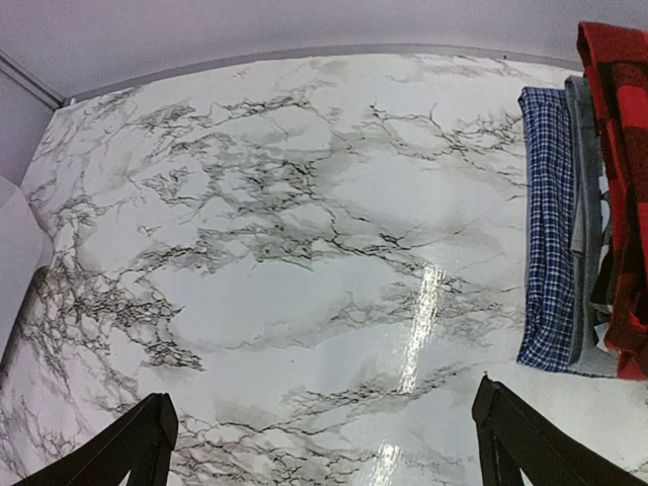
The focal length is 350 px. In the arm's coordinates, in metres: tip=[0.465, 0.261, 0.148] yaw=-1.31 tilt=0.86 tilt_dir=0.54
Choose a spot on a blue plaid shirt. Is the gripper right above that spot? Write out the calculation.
Blue plaid shirt: pixel (550, 171)
Spot straight below the gripper: (379, 388)
Error right in the picture ≈ 0.132 m
Error up in the picture ≈ 0.127 m
Picture right, in the arm's axes = (cos(yaw), sin(yaw)) = (cos(-1.31), sin(-1.31)) = (0.258, -0.966)
Picture up, in the arm's axes = (-sin(yaw), cos(yaw)) = (0.966, 0.258)
Move = error right × picture right + error up × picture up = 0.132 × (0.258, -0.966) + 0.127 × (0.966, 0.258) = (0.157, -0.095) m
Target = tip + move = (0.465, 0.261) + (0.157, -0.095) = (0.622, 0.166) m
Length of the move = √(0.157² + (-0.095)²) = 0.184 m
Lined up (within 0.02 m)? 0.184 ≥ 0.02, so no
